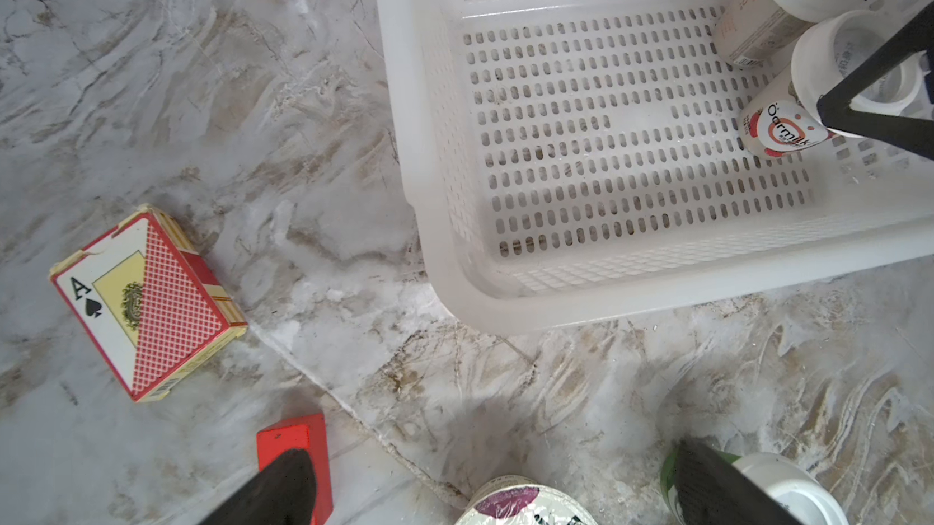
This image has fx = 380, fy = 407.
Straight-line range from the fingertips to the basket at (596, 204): 20.9 cm.
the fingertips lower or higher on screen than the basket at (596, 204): Lower.
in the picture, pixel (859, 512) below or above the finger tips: Below.
